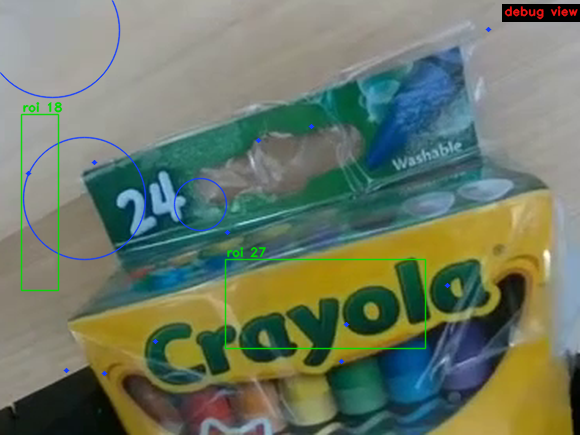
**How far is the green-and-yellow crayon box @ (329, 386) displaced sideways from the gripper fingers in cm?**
left by 0.3 centimeters

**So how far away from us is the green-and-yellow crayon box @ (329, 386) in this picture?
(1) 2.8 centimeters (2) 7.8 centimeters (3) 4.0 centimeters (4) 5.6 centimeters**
(2) 7.8 centimeters

